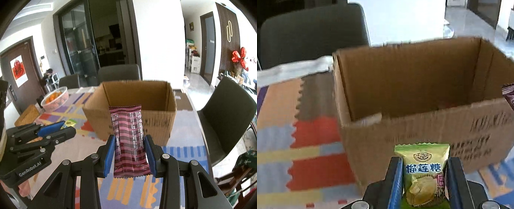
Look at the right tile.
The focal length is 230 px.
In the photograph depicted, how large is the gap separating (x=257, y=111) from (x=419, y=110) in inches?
14.37

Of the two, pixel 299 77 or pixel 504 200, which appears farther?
pixel 299 77

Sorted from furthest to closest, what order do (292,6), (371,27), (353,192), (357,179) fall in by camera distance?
(292,6) > (371,27) > (353,192) > (357,179)

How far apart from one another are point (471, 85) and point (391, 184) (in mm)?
346

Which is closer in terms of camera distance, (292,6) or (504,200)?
(504,200)

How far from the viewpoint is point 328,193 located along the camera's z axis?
31.7 centimetres

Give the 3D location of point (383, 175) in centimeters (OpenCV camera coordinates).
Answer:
(-0.4, 8.6, 27.2)

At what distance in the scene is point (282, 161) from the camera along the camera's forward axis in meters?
0.364

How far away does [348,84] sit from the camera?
34.7cm

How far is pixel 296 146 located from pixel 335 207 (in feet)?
0.474

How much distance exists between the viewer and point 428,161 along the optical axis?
0.115 metres

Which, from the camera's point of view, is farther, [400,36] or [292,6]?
[292,6]

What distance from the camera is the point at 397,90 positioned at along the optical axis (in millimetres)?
371

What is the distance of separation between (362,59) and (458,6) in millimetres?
3550

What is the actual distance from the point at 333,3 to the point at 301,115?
42.71 inches

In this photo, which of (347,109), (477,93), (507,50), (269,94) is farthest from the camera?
(507,50)

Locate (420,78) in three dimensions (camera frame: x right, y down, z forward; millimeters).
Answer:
(56, -42, 364)

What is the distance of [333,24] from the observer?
70.1 centimetres

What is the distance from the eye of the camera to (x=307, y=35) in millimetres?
699

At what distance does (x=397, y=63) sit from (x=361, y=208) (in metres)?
0.279

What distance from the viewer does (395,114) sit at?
16.06 inches

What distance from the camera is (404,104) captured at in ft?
1.298

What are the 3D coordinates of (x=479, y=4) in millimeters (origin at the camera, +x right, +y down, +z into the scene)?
(1440, -1622, 3213)
